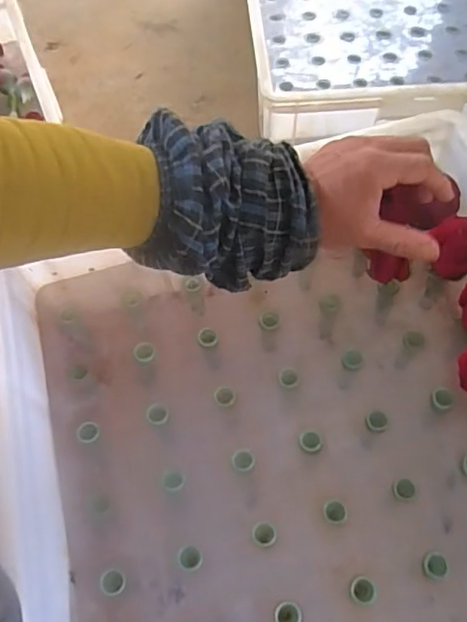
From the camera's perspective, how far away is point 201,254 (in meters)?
0.343

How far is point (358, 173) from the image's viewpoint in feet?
1.215

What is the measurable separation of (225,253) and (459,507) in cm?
29.3

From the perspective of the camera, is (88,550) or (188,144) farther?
(88,550)

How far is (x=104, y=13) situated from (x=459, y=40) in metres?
0.653

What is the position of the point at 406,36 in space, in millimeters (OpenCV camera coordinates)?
(283, -446, 903)

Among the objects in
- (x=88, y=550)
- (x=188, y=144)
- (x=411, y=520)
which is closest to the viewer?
(x=188, y=144)

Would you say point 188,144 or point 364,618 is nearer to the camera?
point 188,144

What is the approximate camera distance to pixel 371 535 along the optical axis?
0.465 m

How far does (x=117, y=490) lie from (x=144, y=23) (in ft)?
3.130

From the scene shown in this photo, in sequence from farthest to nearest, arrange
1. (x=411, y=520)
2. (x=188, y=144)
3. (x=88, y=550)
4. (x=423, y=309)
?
(x=423, y=309), (x=411, y=520), (x=88, y=550), (x=188, y=144)

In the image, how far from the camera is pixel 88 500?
427 mm

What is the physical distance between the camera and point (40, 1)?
1123 mm

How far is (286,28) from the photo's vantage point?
36.30 inches

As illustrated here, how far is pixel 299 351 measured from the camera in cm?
54.1

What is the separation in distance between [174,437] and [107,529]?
0.095m

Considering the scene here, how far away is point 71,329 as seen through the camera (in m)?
0.499

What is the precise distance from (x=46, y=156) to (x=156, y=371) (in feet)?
0.753

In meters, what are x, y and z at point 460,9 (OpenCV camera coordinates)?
(0.384, -0.507, 0.931)

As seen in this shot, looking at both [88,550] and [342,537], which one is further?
[342,537]

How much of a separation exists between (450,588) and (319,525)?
4.52 inches

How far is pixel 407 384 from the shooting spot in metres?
0.525

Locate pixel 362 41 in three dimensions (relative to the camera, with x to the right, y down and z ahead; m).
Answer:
(0.210, -0.434, 0.899)
